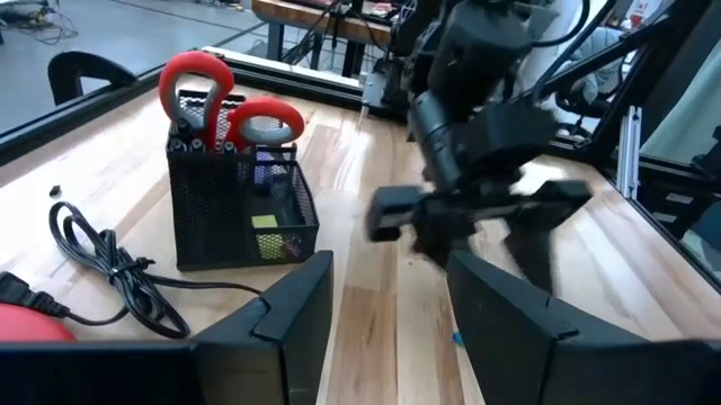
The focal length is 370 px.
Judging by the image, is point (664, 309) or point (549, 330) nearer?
point (549, 330)

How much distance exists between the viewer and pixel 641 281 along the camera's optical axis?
0.378 m

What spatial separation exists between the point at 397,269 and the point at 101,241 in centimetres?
22.3

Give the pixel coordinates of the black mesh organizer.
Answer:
(227, 219)

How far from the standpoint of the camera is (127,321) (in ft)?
0.745

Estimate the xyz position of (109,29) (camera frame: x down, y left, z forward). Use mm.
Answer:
(-1495, 2150, 3066)

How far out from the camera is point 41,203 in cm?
29.6

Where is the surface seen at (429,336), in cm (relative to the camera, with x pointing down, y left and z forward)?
(9.7, -4.9, 26.7)

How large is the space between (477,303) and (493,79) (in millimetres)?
249

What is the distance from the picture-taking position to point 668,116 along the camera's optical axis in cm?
245.1

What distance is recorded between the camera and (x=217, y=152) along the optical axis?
22.3 cm

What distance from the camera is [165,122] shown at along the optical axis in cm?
45.1

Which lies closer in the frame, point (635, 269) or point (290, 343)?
point (290, 343)

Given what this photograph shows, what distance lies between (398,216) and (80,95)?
46.6 centimetres

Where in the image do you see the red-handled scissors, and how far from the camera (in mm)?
[263, 107], 197 mm

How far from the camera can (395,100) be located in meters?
0.614

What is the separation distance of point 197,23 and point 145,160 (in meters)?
4.185

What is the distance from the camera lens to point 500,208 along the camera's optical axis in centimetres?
27.7

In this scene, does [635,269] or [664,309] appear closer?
[664,309]
